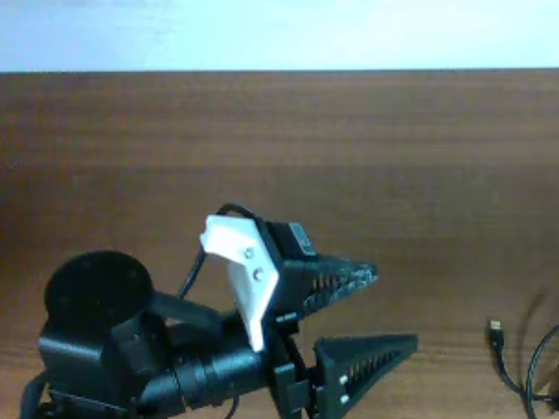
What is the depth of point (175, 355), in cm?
52.2
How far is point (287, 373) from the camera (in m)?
0.512
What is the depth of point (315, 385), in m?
0.523
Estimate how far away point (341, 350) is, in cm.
52.0
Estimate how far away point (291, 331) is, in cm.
54.5
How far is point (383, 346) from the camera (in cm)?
54.1
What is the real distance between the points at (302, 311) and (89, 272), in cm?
17.9
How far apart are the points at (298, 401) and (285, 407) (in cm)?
2.6
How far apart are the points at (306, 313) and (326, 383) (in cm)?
10.5
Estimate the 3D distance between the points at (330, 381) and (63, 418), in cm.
16.3
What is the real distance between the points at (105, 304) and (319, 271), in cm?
17.0
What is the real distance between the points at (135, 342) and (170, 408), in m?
0.075
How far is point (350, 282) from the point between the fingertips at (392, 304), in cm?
4.1
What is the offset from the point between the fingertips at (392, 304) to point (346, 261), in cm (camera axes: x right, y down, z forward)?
-3.2, -3.0, 0.8
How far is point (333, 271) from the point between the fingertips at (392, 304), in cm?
4.8
